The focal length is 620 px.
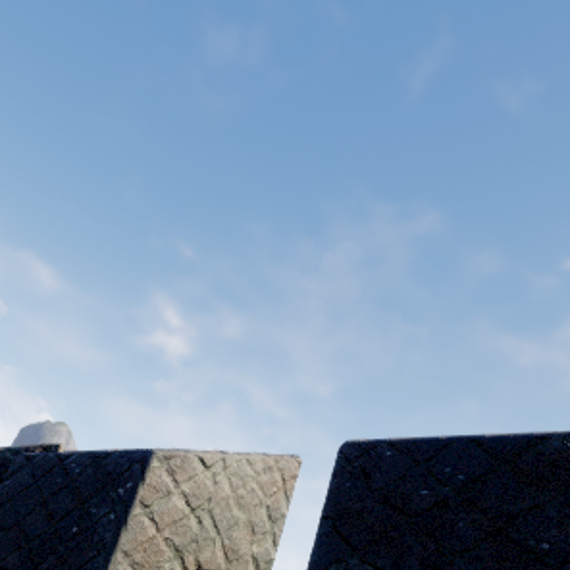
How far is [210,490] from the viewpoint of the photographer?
353cm

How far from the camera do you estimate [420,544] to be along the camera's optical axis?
2010mm

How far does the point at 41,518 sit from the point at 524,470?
109 inches

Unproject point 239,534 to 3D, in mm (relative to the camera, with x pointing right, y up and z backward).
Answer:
(-278, -1575, -3623)

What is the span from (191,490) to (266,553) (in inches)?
30.5

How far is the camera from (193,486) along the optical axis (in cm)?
344

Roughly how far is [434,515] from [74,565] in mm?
1990

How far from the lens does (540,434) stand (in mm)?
2042

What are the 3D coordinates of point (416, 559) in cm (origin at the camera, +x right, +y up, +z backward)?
(46, -98, -198)

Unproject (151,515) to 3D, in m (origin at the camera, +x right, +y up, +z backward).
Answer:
(-0.70, -1.26, -3.19)

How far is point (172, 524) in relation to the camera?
3270 millimetres

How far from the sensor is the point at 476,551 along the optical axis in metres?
1.87

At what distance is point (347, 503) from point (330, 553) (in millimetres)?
208

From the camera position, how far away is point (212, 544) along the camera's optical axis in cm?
345

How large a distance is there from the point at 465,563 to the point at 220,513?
6.56 ft

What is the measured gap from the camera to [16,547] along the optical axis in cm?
345

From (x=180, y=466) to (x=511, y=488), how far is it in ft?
6.63

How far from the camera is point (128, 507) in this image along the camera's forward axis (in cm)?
312
